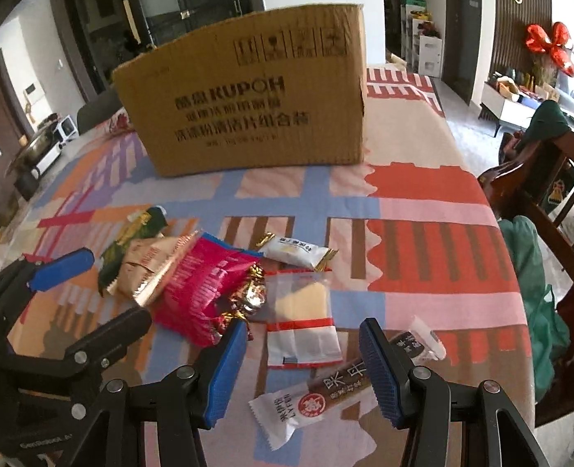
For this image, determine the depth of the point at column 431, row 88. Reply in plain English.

Close to 38.2 cm.

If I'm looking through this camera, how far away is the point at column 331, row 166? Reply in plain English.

23.7 cm, roughly.

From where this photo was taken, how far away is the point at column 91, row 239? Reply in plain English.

The point at column 91, row 239 sits about 24.8 cm away.

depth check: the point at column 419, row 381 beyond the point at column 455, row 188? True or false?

false

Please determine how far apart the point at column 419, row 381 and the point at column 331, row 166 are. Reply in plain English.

I get 20.7 cm.

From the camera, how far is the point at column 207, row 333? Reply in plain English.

Roughly 13.4 cm from the viewpoint.

